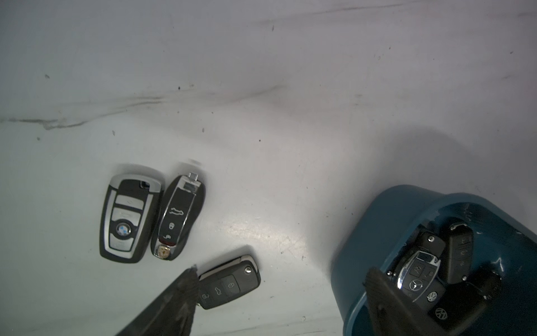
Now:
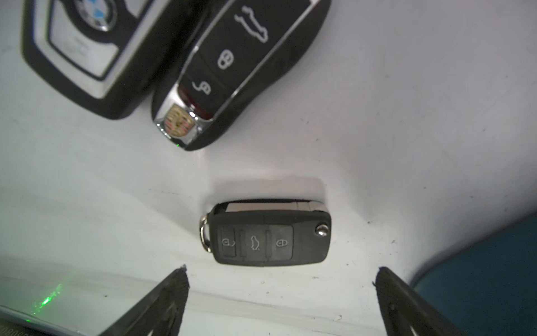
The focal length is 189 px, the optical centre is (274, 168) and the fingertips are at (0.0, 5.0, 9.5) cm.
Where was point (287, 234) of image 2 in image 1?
[231, 279]
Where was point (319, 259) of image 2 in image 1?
[255, 285]
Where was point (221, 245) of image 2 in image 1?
[203, 299]
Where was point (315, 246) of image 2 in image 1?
[249, 279]
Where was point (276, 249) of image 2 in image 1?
[229, 289]
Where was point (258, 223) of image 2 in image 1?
[215, 280]
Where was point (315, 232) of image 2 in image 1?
[245, 272]
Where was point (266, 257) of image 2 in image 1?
[227, 295]
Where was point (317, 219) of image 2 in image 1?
[243, 266]
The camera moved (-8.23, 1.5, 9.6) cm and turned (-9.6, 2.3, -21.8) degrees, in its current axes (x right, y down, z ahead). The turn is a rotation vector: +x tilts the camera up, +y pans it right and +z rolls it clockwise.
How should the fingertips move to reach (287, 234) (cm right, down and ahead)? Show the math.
Match in image 1: (231, 279)
Lens distortion: small
With the camera's turn undone = (231, 279) rotated by (9.6, -2.3, 21.8) degrees = (196, 219)
Shift in x = 196 - 287 = -91 px
Pixels from centre = 196 - 274 = -78 px
Depth = (focal length * move right - pixels from centre * move ahead) / shift = (189 * (-8.23) - (-78) * 9.6) / (-91) = (-1555.47 - (-748.8)) / (-91) = -806.67 / (-91) = 8.9 cm
Right of the camera ≈ 0.6 cm
Down from the camera ≈ 2.9 cm
Offset = (right, down, depth) - fingertips = (0.6, 2.9, 8.9) - (0.0, 5.0, 9.5) = (0.6, -2.1, -0.6) cm
Would the fingertips close on that exact spot? no
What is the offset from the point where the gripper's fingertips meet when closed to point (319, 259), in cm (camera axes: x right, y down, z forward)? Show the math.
Match in image 1: (255, 285)
Lens distortion: small
With the camera's turn undone = (255, 285) rotated by (9.6, -2.3, 21.8) degrees = (216, 231)
Shift in x = 216 - 319 = -103 px
Pixels from centre = 216 - 274 = -58 px
Depth = (focal length * move right - pixels from centre * move ahead) / shift = (189 * (-8.23) - (-58) * 9.6) / (-103) = (-1555.47 - (-556.8)) / (-103) = -998.67 / (-103) = 9.7 cm
Right of the camera ≈ 2.3 cm
Down from the camera ≈ 4.4 cm
Offset = (right, down, depth) - fingertips = (2.3, 4.4, 9.7) - (0.0, 5.0, 9.5) = (2.3, -0.6, 0.2) cm
Would the fingertips close on that exact spot? maybe
